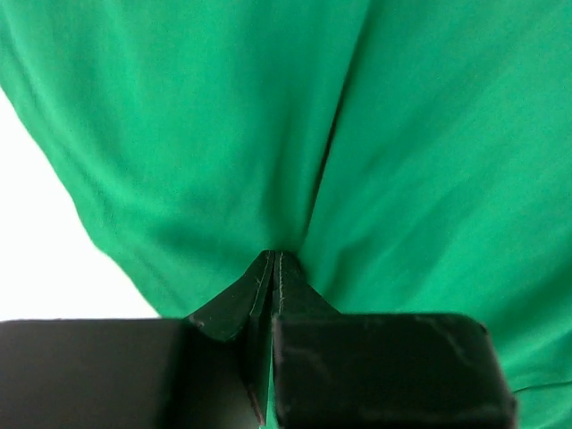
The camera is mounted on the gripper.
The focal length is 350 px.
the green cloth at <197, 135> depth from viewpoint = 12.4 centimetres.
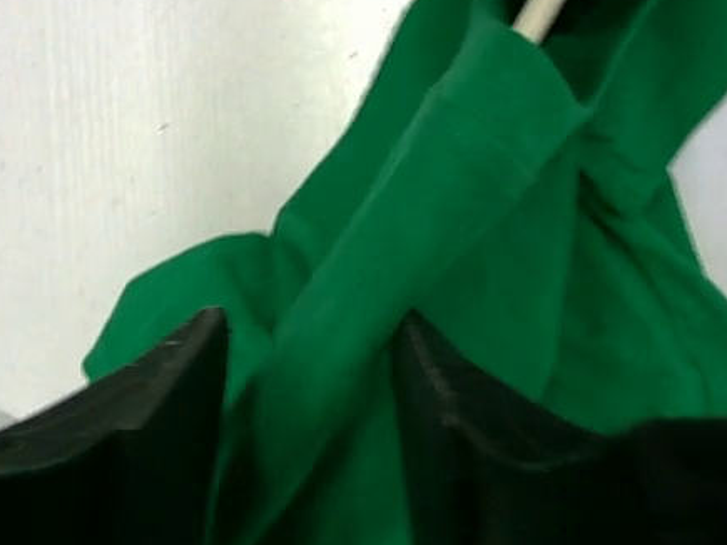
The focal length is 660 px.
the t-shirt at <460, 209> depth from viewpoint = 14.9 centimetres.
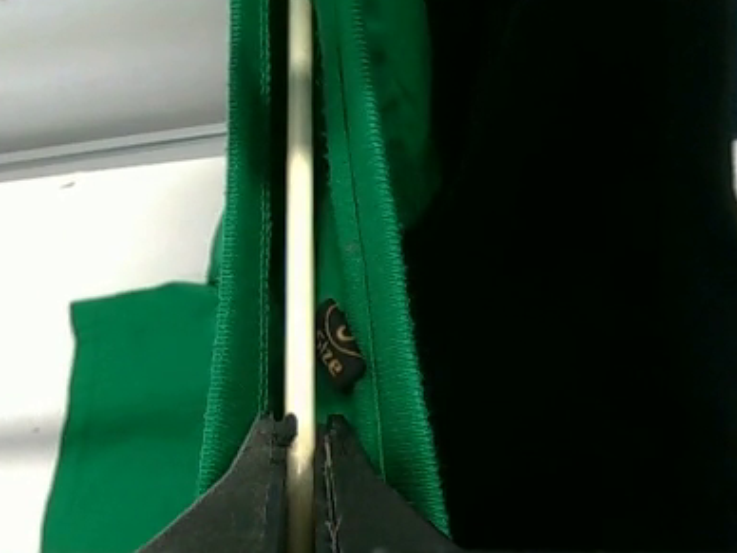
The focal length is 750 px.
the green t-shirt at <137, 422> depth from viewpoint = 53.3 centimetres.
